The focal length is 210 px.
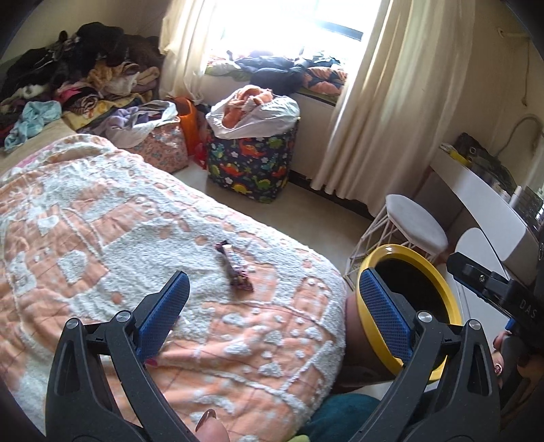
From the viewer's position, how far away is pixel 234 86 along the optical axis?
131.0 cm

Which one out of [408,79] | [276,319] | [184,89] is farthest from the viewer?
[184,89]

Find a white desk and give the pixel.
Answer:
(483,201)

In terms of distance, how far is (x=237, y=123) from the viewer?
0.957 meters

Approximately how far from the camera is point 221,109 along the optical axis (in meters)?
0.989

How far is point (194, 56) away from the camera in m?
1.100

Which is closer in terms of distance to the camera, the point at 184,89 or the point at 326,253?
the point at 326,253

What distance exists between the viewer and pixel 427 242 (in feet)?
1.976

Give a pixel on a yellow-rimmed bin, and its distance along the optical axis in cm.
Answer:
[439, 282], 31.6 cm

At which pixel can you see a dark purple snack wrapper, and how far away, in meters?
(235,267), 0.253 meters

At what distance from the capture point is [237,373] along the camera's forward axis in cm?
16.0

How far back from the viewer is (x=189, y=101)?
1.251m

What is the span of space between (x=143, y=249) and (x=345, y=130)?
1.134 m

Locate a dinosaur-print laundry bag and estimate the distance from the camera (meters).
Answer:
(253, 160), 1.052 meters

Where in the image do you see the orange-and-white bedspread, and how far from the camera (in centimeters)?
(119, 221), 24.9 centimeters

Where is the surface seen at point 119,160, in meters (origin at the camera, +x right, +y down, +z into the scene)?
(-0.347, -0.127, 0.373)

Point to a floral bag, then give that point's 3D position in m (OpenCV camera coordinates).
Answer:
(163, 146), at (-0.654, -0.421, 1.096)

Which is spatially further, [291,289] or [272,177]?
[272,177]

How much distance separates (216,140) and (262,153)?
27.2 centimetres

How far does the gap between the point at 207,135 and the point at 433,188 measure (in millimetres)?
1458

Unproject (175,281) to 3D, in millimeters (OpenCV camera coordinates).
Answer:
(-49, 33, 95)

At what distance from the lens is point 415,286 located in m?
0.353

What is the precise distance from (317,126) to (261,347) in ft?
4.214
